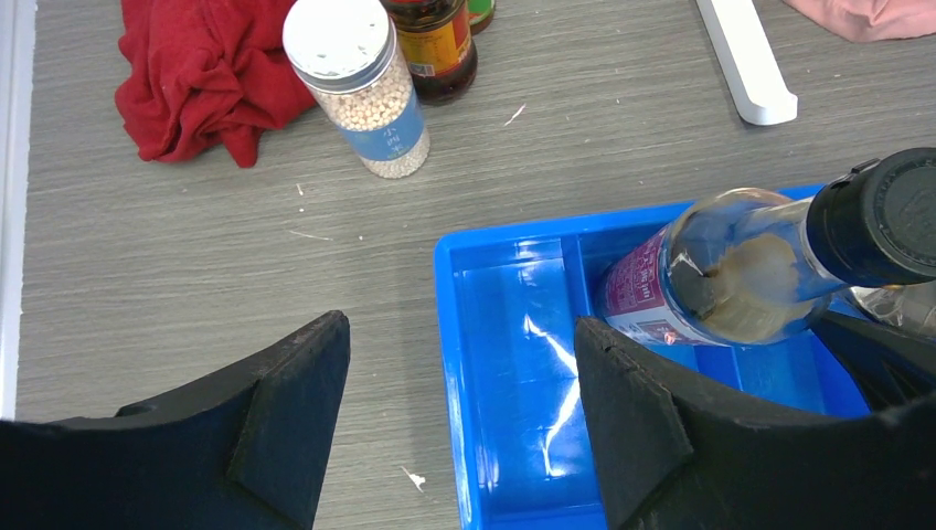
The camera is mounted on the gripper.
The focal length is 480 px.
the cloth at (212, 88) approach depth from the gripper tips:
23.5cm
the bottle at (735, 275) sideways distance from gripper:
right by 9.9cm
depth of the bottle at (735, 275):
17.1cm
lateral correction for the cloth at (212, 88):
left
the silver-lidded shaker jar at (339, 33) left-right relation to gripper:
left
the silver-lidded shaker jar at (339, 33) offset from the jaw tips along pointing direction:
16.7cm
